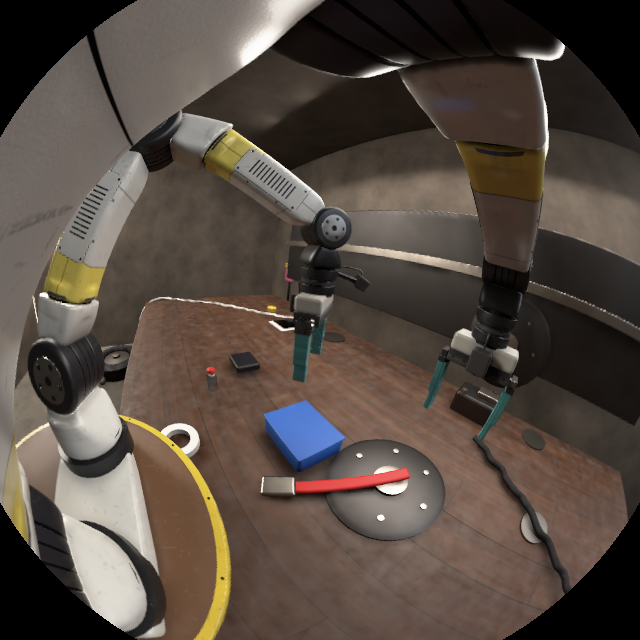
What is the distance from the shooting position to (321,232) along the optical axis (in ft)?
1.10

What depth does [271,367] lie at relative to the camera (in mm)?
918

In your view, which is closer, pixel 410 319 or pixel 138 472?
pixel 138 472

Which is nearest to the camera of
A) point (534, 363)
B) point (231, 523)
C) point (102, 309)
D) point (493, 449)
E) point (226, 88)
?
point (231, 523)

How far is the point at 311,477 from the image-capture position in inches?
17.38

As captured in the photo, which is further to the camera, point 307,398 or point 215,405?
point 307,398

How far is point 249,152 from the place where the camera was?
0.25 meters

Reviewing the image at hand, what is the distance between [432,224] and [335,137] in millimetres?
1435

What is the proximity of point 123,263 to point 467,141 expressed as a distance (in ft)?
10.21

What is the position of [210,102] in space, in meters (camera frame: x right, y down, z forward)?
(-0.835, -1.658, 0.953)

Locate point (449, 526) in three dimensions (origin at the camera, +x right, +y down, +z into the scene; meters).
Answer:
(0.295, 0.471, 0.285)

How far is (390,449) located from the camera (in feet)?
1.74

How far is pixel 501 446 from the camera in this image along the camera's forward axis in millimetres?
505

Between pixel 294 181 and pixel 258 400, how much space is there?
0.65 metres

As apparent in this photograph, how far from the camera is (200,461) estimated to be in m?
0.42

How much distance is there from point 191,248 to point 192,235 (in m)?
0.17

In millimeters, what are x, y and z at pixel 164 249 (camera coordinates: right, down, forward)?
(-1922, -872, 2182)

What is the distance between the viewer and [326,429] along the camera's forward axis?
53.4 cm

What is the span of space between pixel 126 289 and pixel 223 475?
280.1 centimetres

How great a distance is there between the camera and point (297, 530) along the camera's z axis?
30.1 cm

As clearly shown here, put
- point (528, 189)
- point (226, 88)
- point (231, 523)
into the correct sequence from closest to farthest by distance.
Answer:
point (528, 189) → point (231, 523) → point (226, 88)

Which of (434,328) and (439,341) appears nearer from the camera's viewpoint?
(434,328)

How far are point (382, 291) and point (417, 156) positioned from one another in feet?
3.77
